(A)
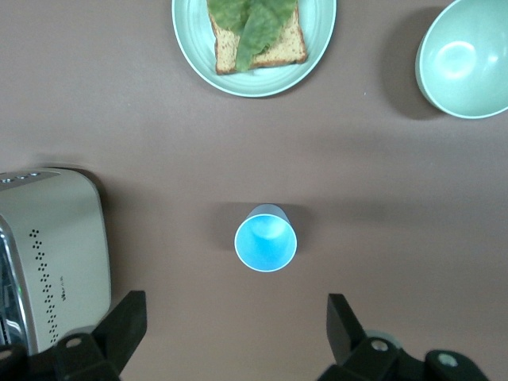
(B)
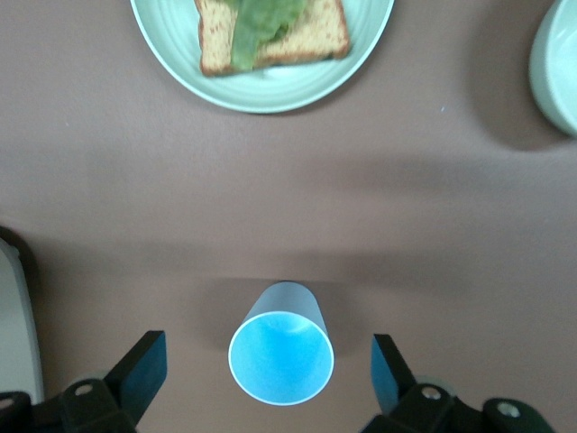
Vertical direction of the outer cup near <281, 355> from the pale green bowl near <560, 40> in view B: down
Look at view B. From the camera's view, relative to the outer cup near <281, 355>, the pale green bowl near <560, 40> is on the right.
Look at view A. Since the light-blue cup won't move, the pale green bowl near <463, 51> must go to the left in the image to meet it.
